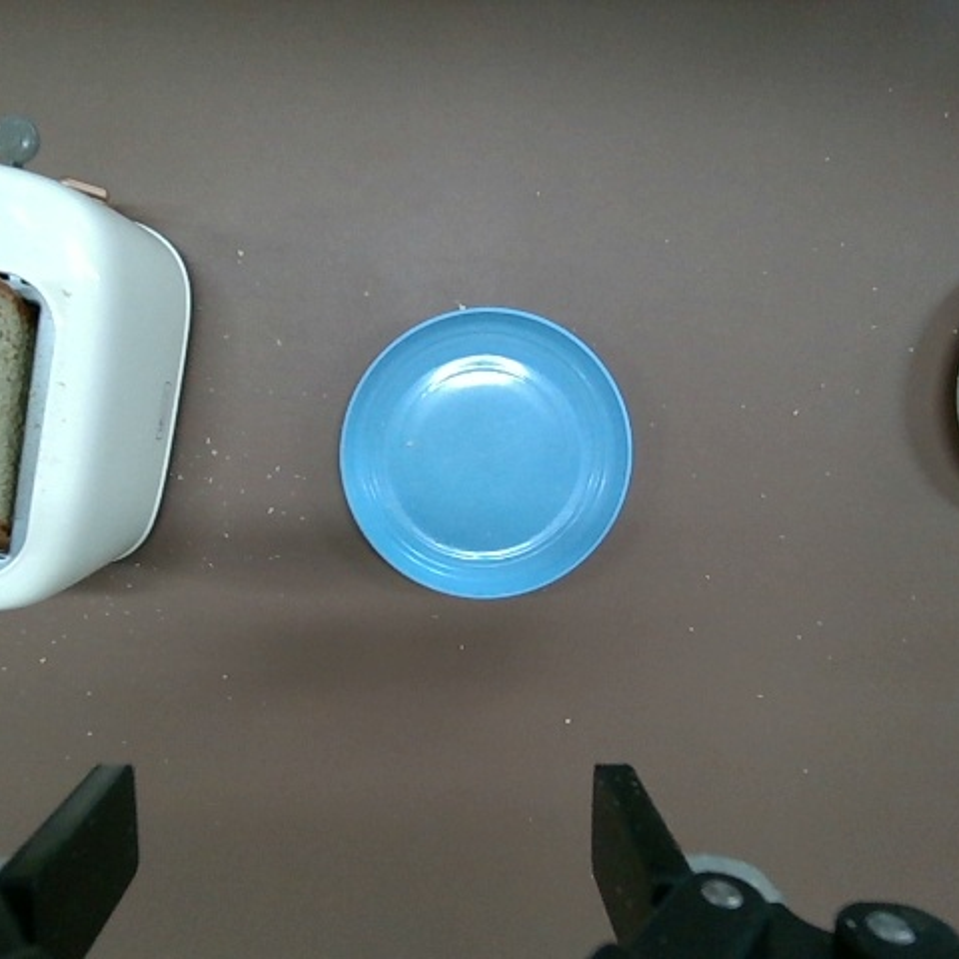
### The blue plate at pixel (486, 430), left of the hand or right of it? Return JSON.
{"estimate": "right"}

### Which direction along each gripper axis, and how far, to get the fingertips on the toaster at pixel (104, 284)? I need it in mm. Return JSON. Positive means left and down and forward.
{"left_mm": 143, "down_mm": -143, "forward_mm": 228}

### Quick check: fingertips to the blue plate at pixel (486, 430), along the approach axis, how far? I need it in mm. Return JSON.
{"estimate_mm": 382}

